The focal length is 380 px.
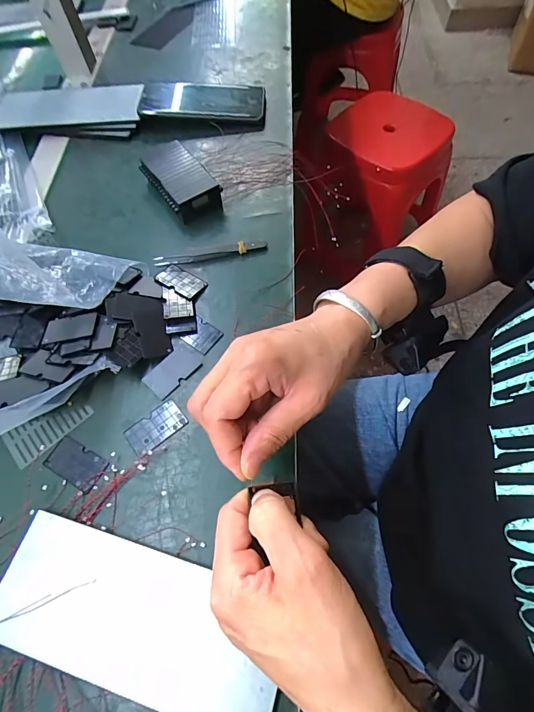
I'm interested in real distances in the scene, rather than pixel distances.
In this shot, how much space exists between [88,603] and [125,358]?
7.21 inches

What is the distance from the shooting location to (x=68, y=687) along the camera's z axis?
25.0 centimetres

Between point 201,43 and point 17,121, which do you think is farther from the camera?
point 201,43

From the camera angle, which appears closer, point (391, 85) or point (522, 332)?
point (522, 332)

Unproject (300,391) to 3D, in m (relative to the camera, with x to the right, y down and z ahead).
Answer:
(0.021, 0.022, 0.233)

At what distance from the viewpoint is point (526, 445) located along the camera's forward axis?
23.6 centimetres

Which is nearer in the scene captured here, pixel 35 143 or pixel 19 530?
pixel 19 530

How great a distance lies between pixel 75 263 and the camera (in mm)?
377

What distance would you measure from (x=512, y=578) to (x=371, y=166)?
0.871 m

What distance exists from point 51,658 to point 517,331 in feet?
1.227

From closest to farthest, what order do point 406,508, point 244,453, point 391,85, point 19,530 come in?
1. point 244,453
2. point 19,530
3. point 406,508
4. point 391,85

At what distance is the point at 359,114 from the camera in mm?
943

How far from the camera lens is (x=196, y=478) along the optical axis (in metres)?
0.303

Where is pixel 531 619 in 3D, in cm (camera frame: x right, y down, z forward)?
(14.8, 14.7, 21.1)

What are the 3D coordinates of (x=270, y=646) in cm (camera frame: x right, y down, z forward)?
(0.2, 13.3, 17.4)

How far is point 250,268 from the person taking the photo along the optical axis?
389mm

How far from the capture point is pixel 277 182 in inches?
17.53

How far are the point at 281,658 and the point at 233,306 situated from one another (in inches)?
10.81

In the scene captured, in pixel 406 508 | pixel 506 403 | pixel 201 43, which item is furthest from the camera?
pixel 201 43

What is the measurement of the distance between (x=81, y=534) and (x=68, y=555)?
1.5 cm

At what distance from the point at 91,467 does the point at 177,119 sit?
0.439 metres

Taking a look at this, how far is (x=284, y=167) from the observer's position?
45.0 centimetres

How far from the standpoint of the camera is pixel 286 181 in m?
0.446
